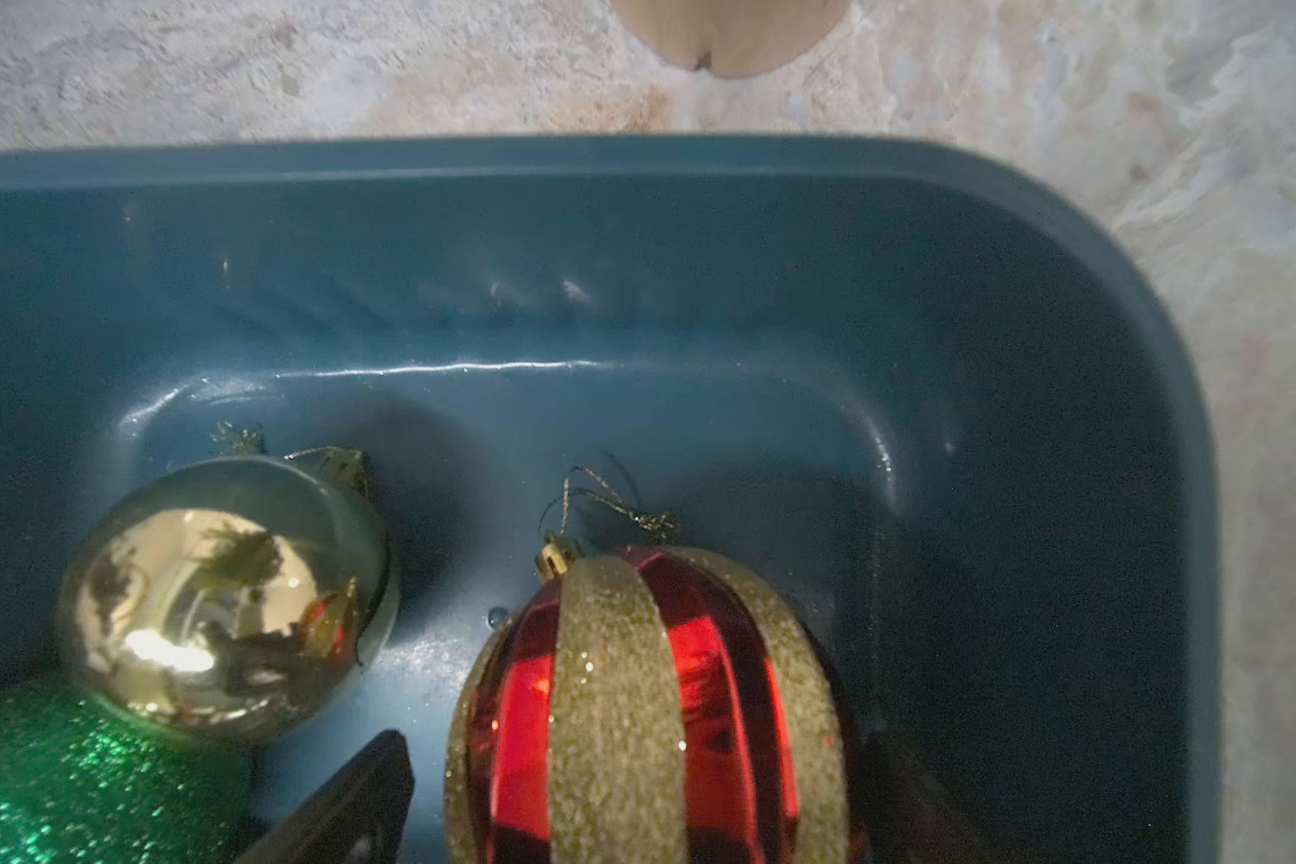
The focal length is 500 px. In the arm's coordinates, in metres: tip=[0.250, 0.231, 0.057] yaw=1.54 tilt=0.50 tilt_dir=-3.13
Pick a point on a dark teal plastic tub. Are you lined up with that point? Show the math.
Dark teal plastic tub: at (870, 362)
Going straight down, the gripper lands at: (636, 752)
Gap right in the picture: about 0.057 m
Gap up in the picture: about 0.076 m
Picture right, in the arm's axes = (cos(yaw), sin(yaw)) = (cos(1.54), sin(1.54)) = (0.031, 1.000)
Picture up, in the arm's axes = (-sin(yaw), cos(yaw)) = (-1.000, 0.031)
Move = gap right * picture right + gap up * picture up = 0.057 * (0.031, 1.000) + 0.076 * (-1.000, 0.031) = (-0.074, 0.059) m
New position = tip + move = (0.250, 0.231) + (-0.074, 0.059) = (0.176, 0.290) m
Distance to move = sqrt((-0.074)^2 + 0.059^2) = 0.095 m
Lined up (within 0.02 m)? 0.095 >= 0.02, so no
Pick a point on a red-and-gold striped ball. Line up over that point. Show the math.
Red-and-gold striped ball: at (648, 739)
Going straight down, the gripper lands at: (636, 752)
Gap right in the picture: about 0.003 m
Gap up in the picture: about 0.012 m
Picture right, in the arm's axes = (cos(yaw), sin(yaw)) = (cos(1.54), sin(1.54)) = (0.031, 1.000)
Picture up, in the arm's axes = (-sin(yaw), cos(yaw)) = (-1.000, 0.031)
Move = gap right * picture right + gap up * picture up = 0.003 * (0.031, 1.000) + 0.012 * (-1.000, 0.031) = (-0.012, 0.003) m
New position = tip + move = (0.250, 0.231) + (-0.012, 0.003) = (0.238, 0.234) m
Distance to move = sqrt((-0.012)^2 + 0.003^2) = 0.012 m
Lined up to begin with (within 0.02 m)? 0.012 < 0.02, so yes
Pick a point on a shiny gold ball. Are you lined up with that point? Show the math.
Shiny gold ball: at (227, 606)
Going straight down, the gripper lands at: (636, 752)
Gap right in the picture: about -0.081 m
Gap up in the picture: about 0.025 m
Picture right, in the arm's axes = (cos(yaw), sin(yaw)) = (cos(1.54), sin(1.54)) = (0.031, 1.000)
Picture up, in the arm's axes = (-sin(yaw), cos(yaw)) = (-1.000, 0.031)
Move = gap right * picture right + gap up * picture up = -0.081 * (0.031, 1.000) + 0.025 * (-1.000, 0.031) = (-0.028, -0.080) m
New position = tip + move = (0.250, 0.231) + (-0.028, -0.080) = (0.222, 0.151) m
Distance to move = sqrt((-0.028)^2 + (-0.080)^2) = 0.085 m
Lined up (within 0.02 m)? 0.085 >= 0.02, so no
